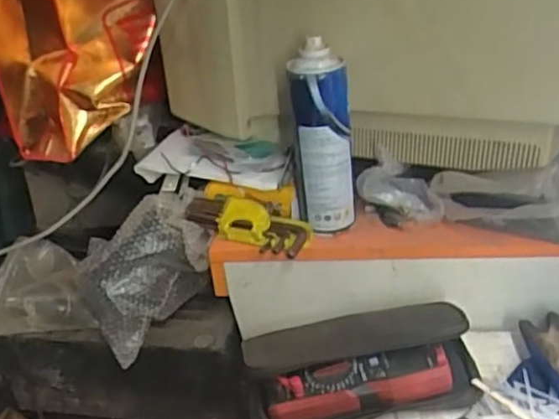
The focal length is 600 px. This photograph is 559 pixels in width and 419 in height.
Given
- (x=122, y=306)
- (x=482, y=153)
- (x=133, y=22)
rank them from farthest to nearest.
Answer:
(x=133, y=22)
(x=122, y=306)
(x=482, y=153)

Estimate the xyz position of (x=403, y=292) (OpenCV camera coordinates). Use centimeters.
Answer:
(14.3, 9.6, 69.2)

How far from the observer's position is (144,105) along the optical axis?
2.708 feet

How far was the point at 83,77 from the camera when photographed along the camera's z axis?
79.9 centimetres

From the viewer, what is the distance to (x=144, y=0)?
0.78m

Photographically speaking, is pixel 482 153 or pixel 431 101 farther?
pixel 431 101

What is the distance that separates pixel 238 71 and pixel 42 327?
423 mm

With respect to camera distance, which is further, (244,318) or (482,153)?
(244,318)

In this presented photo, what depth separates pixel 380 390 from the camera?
22.95 inches

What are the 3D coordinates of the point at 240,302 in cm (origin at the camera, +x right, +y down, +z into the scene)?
(-4.7, 11.2, 72.5)

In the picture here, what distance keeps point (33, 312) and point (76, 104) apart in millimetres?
285

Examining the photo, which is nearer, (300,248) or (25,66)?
(300,248)

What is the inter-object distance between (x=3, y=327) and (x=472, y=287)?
601 millimetres

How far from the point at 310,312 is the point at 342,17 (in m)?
0.34

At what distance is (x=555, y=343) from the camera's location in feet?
2.01

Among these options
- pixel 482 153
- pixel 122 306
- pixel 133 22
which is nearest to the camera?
pixel 482 153

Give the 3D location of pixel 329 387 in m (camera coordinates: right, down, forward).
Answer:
(0.049, 0.176, 0.590)

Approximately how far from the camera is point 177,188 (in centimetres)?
76.8

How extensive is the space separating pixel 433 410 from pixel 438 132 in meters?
0.28

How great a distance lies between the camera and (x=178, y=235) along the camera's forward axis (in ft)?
2.40

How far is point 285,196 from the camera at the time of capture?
2.354 feet

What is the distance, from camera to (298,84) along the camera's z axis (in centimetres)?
61.1

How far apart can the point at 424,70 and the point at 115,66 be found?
40.0 cm
